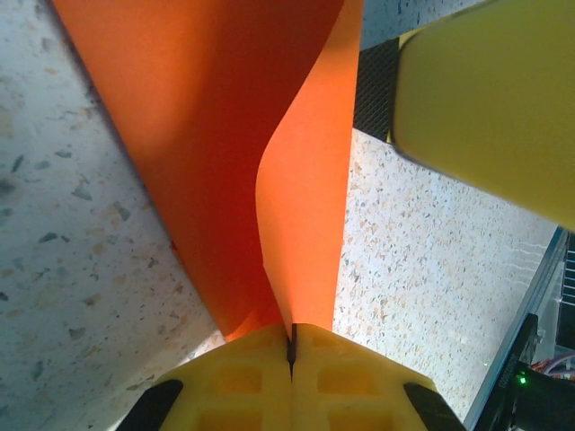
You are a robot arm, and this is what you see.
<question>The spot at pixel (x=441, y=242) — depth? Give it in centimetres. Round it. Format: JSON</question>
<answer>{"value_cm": 20}</answer>
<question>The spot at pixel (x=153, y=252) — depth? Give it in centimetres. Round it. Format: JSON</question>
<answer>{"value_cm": 8}</answer>
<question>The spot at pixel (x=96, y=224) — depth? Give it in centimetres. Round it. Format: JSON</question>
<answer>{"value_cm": 7}</answer>
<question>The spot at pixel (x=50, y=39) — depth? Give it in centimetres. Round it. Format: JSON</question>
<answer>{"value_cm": 6}</answer>
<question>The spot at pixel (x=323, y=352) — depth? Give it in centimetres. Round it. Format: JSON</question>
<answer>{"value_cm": 7}</answer>
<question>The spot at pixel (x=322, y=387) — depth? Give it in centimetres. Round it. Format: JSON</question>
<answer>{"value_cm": 7}</answer>
